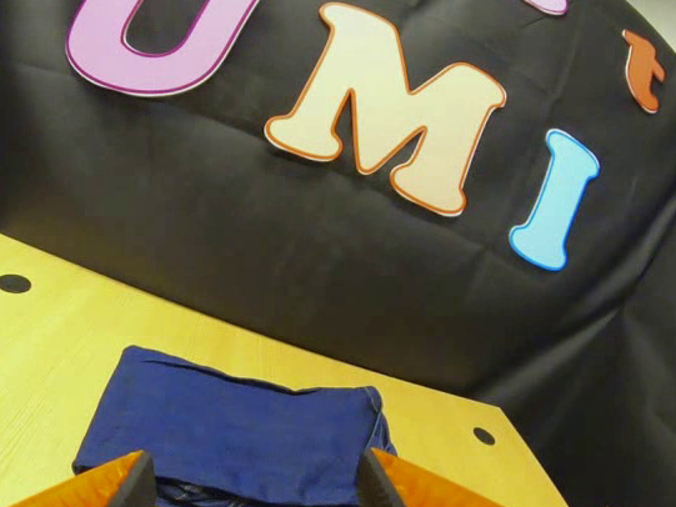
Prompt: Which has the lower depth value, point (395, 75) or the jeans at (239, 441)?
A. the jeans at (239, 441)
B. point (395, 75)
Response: A. the jeans at (239, 441)

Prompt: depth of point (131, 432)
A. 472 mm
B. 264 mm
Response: B. 264 mm

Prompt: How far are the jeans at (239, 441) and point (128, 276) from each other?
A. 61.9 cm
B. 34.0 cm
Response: B. 34.0 cm

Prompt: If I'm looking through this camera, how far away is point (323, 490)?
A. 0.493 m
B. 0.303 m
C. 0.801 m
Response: B. 0.303 m

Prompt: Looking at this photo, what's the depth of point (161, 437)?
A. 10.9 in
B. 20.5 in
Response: A. 10.9 in

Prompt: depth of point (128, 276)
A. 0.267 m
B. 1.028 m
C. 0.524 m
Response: C. 0.524 m

